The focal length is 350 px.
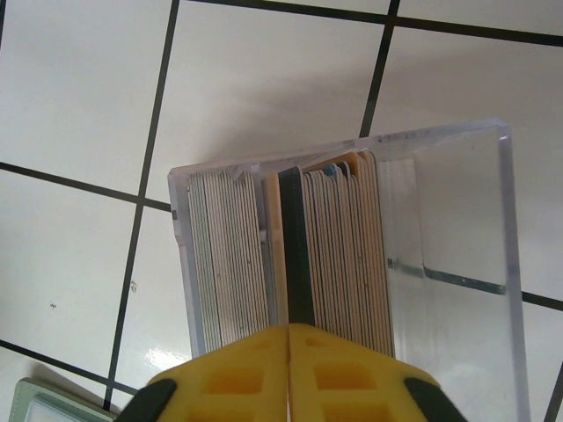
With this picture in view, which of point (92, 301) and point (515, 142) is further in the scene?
point (92, 301)

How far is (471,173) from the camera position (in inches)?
5.57

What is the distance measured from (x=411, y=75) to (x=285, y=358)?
126 millimetres

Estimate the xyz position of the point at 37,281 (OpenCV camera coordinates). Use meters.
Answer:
(-0.135, 0.037, 0.190)

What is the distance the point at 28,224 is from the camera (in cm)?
18.9

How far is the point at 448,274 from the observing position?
0.480ft

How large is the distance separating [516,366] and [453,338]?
27mm

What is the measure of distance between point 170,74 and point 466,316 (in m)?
0.174

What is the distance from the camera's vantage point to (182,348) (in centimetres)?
17.4

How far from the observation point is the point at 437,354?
0.490ft

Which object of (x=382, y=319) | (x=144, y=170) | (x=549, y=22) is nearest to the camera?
(x=382, y=319)

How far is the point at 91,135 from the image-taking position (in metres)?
0.177

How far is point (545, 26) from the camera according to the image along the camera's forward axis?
0.438 feet

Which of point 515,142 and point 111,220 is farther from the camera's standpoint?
point 111,220

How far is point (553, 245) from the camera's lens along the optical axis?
0.138 meters

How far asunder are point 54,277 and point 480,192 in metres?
0.214

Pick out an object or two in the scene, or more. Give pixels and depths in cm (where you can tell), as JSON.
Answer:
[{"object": "clear box", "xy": [457, 229]}, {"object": "cards", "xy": [339, 255], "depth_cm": 9.0}]

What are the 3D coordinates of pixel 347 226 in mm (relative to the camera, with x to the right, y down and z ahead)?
(17, 3, 90)
